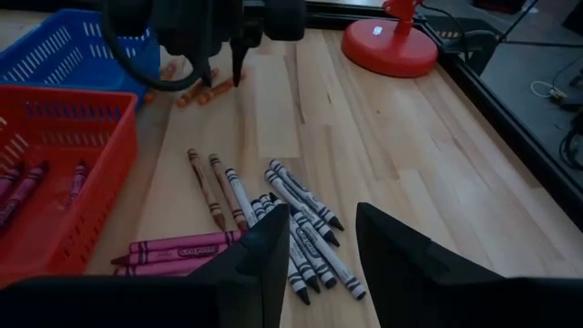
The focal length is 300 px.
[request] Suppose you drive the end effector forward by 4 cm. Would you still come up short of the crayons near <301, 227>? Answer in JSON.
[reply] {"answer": true}
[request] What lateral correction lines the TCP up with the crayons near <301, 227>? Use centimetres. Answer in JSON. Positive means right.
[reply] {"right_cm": -0.7}
